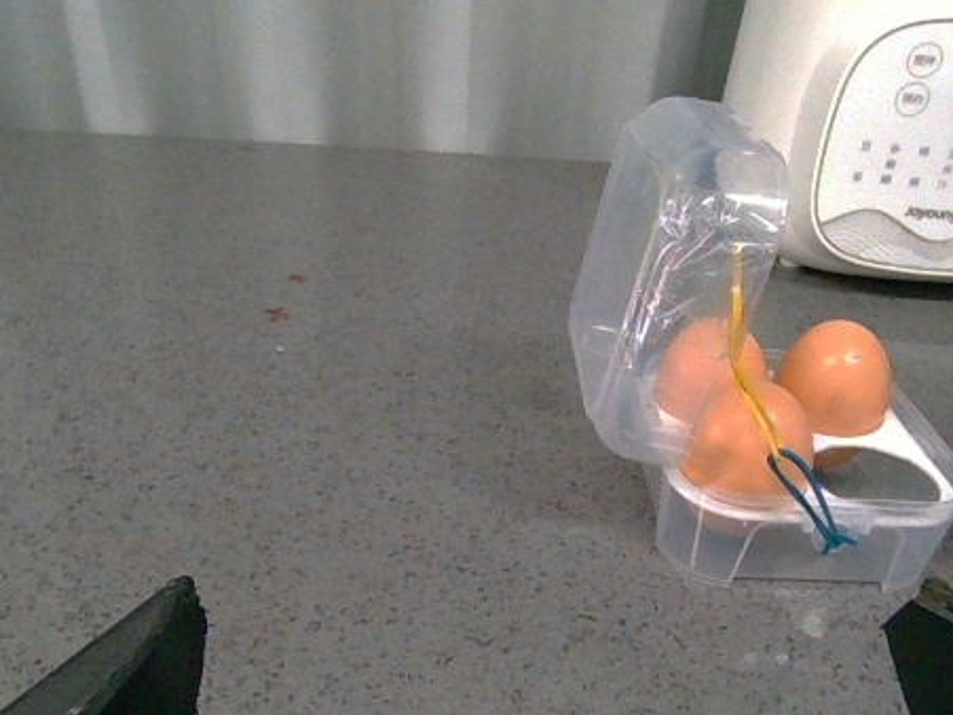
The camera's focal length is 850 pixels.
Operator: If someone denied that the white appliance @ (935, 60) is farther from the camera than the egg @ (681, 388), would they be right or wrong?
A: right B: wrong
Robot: B
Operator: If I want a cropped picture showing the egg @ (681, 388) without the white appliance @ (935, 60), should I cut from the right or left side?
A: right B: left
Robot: A
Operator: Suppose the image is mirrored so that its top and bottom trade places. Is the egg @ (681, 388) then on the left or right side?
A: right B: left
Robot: A
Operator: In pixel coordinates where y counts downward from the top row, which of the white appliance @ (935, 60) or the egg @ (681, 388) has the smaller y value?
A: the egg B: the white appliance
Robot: B
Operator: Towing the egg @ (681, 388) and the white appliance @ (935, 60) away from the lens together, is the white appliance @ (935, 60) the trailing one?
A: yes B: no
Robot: B
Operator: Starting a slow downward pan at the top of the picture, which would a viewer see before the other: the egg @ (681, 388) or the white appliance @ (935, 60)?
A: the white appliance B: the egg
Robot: A
